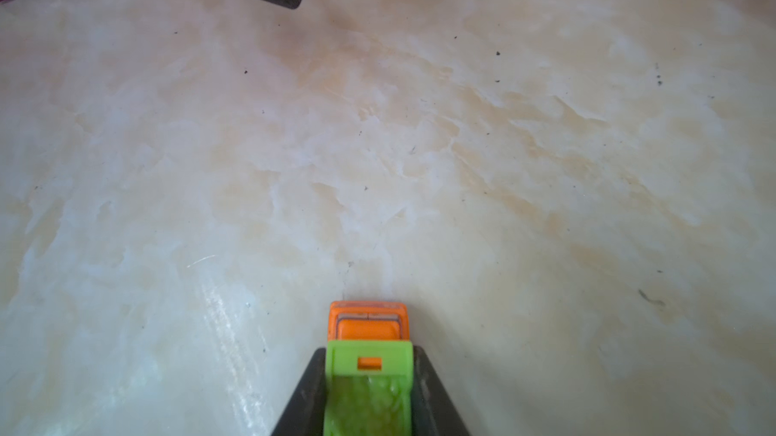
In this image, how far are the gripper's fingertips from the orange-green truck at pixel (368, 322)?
0.5 inches.
